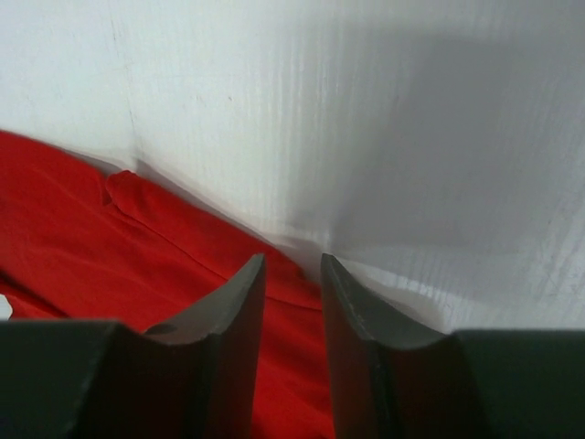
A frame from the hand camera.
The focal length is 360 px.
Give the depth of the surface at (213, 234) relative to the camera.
approximately 182 mm

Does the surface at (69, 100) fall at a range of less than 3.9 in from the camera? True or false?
false

